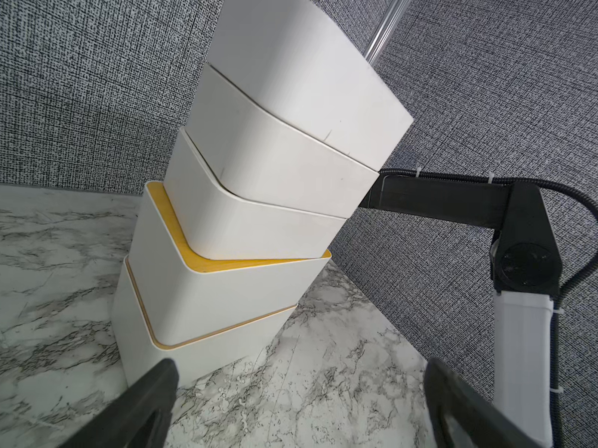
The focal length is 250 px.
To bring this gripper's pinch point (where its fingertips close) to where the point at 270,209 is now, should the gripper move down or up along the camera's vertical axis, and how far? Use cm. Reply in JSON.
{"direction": "up", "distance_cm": 6.3}

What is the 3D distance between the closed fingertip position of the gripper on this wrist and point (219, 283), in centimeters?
13.8

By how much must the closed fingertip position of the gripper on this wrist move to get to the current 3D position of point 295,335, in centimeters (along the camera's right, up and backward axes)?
(-0.6, -14.2, -36.7)

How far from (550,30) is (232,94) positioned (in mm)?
770

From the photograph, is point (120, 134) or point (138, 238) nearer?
point (138, 238)

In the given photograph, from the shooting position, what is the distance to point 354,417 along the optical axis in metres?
0.39

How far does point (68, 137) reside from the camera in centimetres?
43.7

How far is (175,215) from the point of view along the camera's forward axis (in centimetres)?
23.0

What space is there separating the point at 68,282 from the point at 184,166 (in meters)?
0.25

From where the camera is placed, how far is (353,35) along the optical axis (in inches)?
28.17

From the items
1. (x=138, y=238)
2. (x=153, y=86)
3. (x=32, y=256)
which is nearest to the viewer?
(x=138, y=238)

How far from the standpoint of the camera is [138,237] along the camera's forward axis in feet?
0.84

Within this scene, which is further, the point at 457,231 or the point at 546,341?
the point at 457,231

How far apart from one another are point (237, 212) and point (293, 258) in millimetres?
110

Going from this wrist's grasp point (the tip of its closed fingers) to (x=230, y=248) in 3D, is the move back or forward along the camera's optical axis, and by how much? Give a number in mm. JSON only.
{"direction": "forward", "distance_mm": 117}

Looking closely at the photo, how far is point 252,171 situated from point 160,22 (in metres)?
0.43

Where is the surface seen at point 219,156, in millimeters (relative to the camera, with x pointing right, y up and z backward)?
(-60, 48, -190)

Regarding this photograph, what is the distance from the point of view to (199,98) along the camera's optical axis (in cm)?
22.1

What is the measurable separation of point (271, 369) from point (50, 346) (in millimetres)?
268

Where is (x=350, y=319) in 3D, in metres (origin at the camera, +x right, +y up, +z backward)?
(0.123, -0.214, -0.596)

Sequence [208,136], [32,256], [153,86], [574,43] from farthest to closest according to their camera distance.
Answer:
[574,43] > [153,86] > [32,256] > [208,136]

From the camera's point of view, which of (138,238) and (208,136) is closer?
(208,136)

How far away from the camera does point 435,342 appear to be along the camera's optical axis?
2.268ft

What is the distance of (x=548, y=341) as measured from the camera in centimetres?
27.5

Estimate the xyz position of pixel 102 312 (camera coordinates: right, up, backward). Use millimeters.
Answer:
(-252, -106, -314)

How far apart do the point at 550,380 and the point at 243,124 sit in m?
0.39

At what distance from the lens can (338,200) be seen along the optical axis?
10.34 inches
